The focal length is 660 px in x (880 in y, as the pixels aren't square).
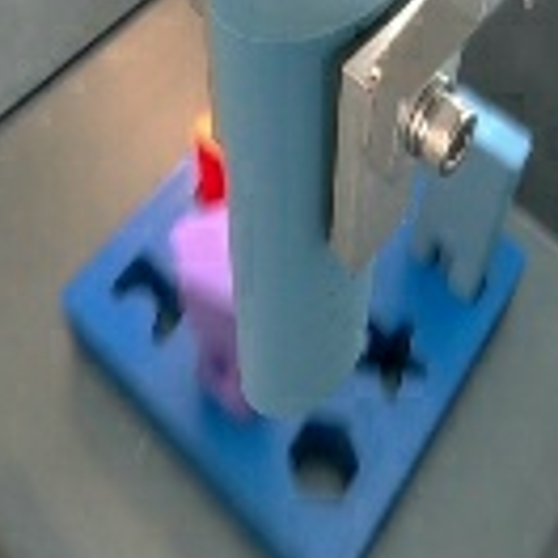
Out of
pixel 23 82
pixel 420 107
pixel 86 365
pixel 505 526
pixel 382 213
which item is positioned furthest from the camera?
pixel 23 82

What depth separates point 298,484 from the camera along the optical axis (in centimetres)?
43.1

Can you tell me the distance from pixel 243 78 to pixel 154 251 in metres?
0.338

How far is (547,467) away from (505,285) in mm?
97

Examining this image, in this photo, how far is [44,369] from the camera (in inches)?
18.39

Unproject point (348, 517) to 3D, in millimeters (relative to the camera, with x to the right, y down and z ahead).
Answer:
(40, 103, 376)

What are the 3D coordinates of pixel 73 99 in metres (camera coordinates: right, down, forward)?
(-0.181, -0.119, 0.583)

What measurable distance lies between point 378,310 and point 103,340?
17.9cm

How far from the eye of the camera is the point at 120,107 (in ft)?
1.903

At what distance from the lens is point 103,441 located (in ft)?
1.460

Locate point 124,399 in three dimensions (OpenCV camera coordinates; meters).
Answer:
(-0.108, 0.063, 0.458)

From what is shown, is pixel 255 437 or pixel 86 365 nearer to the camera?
pixel 255 437

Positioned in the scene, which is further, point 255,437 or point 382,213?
point 255,437

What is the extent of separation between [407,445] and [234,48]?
1.008 ft

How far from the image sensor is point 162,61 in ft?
1.986

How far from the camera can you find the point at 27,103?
0.579m

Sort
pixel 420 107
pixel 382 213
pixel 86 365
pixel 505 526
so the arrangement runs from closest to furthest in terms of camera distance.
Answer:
pixel 420 107, pixel 382 213, pixel 505 526, pixel 86 365

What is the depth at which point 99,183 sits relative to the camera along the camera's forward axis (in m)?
0.542

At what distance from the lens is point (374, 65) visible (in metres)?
0.111

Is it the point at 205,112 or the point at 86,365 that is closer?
the point at 86,365

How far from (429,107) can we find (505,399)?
38.9cm

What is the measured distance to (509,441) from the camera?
0.451 metres

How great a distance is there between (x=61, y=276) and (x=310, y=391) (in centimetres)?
36.1
